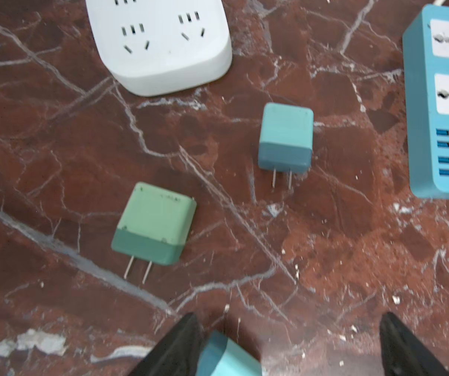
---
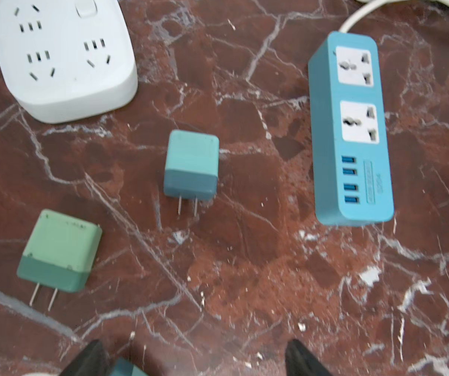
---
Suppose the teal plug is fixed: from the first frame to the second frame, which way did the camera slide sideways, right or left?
right

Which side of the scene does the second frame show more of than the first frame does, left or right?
right

